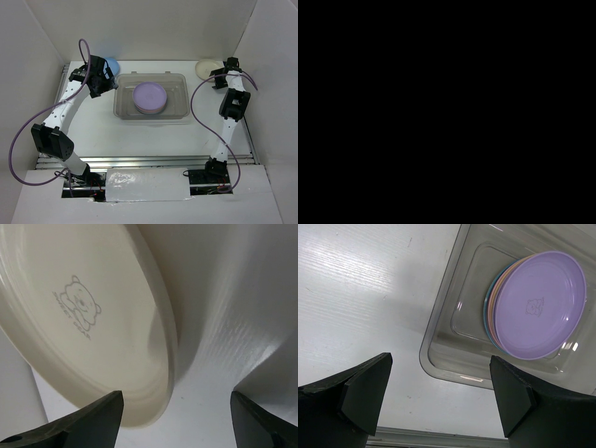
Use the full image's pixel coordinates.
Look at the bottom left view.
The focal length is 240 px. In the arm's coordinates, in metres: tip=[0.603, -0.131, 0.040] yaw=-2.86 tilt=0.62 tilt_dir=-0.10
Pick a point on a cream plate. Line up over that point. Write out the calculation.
Cream plate: at (76, 313)
Going straight down, the gripper lands at: (190, 383)
Error right in the picture ≈ -0.099 m
Error up in the picture ≈ 0.028 m
Picture right, in the arm's axes = (cos(yaw), sin(yaw)) = (cos(-2.86), sin(-2.86)) = (-0.961, -0.278)
Picture up, in the arm's axes = (-sin(yaw), cos(yaw)) = (0.278, -0.961)
Move = error right × picture right + error up × picture up = -0.099 × (-0.961, -0.278) + 0.028 × (0.278, -0.961) = (0.103, 0.001) m
New position = tip + move = (0.603, -0.131) + (0.103, 0.001) = (0.706, -0.130) m
Distance to move = √(0.103² + 0.001²) = 0.103 m
Lined up before moving (within 0.02 m)? 0.103 ≥ 0.02, so no
